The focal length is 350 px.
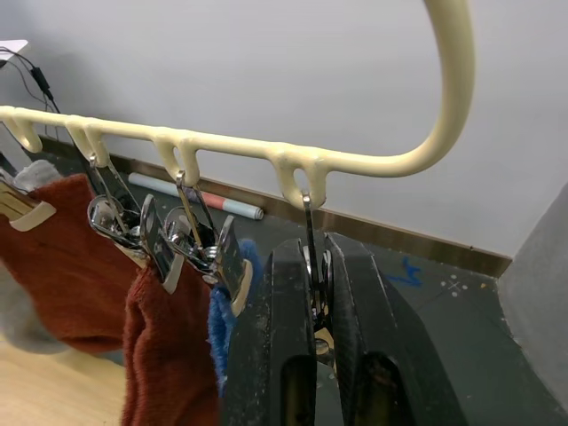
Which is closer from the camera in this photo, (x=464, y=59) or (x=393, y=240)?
(x=464, y=59)

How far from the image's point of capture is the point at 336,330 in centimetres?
7.4

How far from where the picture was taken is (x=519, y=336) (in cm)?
83.7

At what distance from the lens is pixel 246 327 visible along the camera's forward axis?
0.067 meters

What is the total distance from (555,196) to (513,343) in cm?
38.6

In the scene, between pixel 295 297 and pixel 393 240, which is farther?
pixel 393 240

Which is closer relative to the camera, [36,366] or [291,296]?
[291,296]

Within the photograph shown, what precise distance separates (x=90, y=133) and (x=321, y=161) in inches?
3.40

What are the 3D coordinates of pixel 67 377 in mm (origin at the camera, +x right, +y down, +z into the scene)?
(-187, 145, 295)

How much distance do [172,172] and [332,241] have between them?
0.204 feet

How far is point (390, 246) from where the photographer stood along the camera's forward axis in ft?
3.527

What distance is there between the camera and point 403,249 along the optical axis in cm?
106.4

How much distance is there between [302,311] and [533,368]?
1.017 meters

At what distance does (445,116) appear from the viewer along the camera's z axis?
0.078 m

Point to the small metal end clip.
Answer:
(311,267)

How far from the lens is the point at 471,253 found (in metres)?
0.964

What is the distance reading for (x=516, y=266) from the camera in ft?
2.896

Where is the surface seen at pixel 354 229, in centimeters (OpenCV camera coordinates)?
(22.8, 5.9, 109.4)
